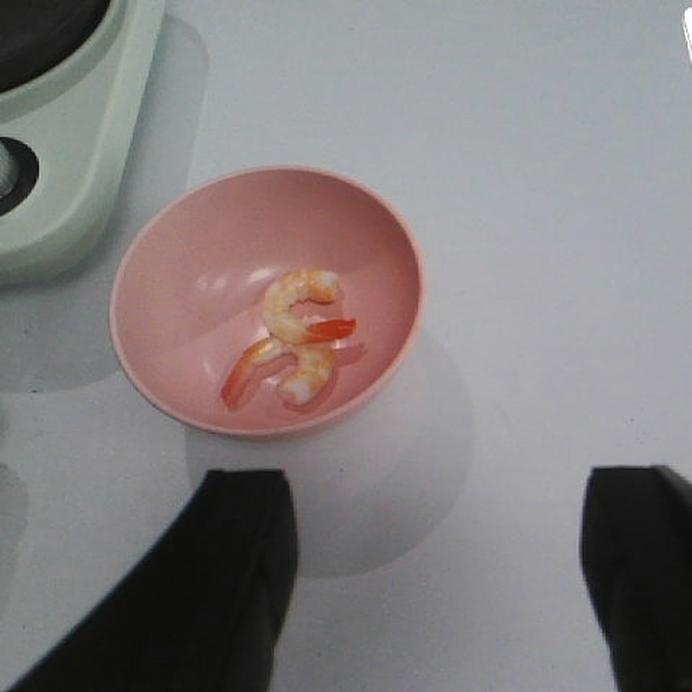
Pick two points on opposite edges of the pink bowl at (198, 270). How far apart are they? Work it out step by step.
Real size: about 13.1 cm
Edges: (111, 302), (421, 302)
Size in the image = 421 - 111 = 310 px
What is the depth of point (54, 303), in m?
0.37
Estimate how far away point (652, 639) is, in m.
0.08
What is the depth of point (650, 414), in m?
0.35
